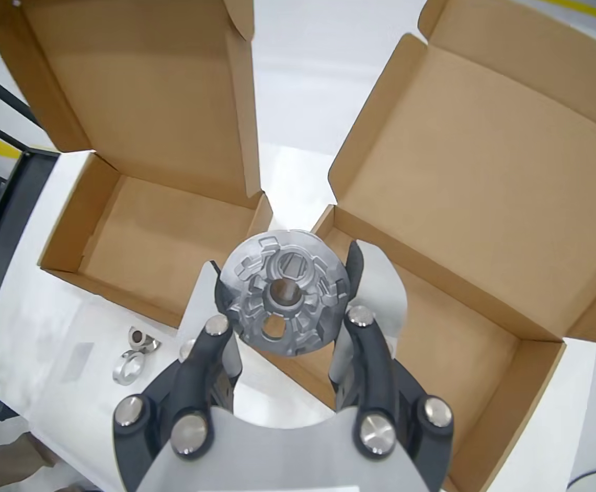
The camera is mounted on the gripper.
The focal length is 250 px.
- depth at the round grey cast metal disc @ [285, 292]: 11.7 cm.
- depth at the point at [193, 53]: 21.2 cm.
- depth at the point at [122, 418]: 6.3 cm.
